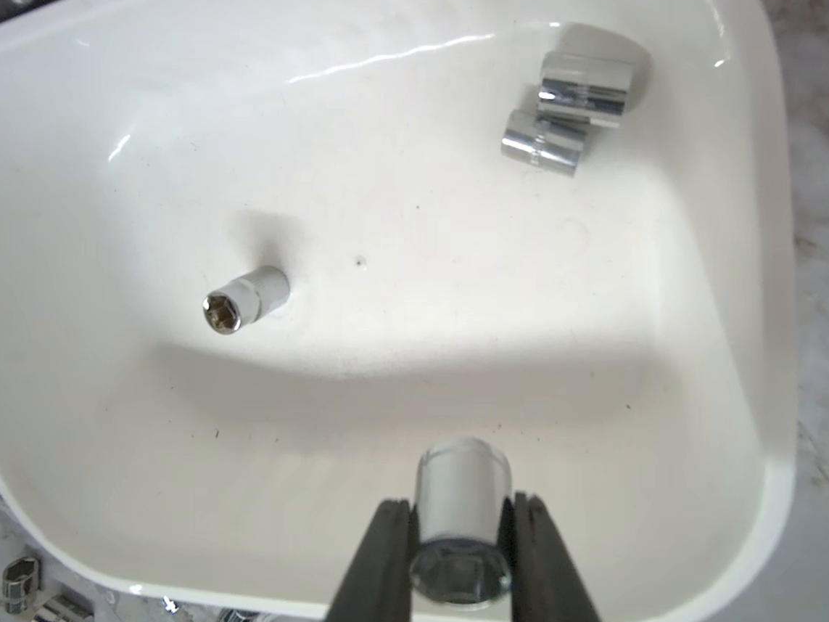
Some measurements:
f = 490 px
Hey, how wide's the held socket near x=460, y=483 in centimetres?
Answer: 1.4 centimeters
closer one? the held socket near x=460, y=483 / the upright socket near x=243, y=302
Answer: The held socket
